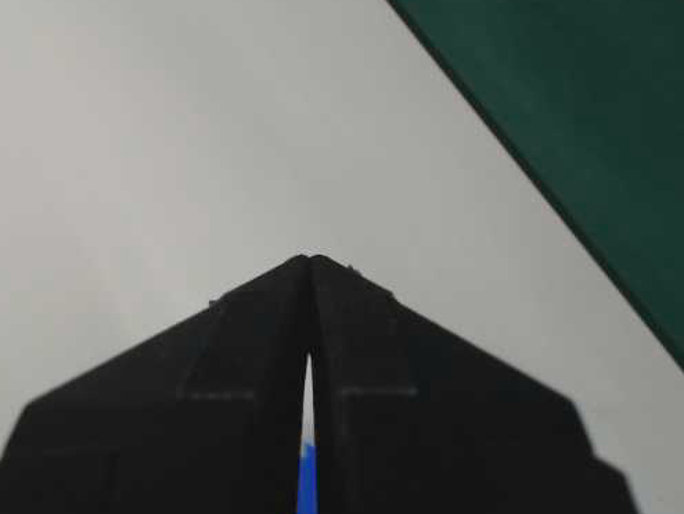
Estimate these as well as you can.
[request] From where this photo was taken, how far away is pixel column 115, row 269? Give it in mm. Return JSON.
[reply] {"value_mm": 324}
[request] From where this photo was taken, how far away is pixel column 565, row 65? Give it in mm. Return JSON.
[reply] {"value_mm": 357}
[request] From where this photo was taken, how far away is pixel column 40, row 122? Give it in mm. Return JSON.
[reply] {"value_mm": 357}
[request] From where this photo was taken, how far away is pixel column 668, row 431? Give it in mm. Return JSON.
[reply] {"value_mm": 283}
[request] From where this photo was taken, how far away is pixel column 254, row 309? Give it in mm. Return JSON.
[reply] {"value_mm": 112}
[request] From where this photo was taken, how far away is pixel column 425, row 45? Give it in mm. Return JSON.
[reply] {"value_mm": 366}
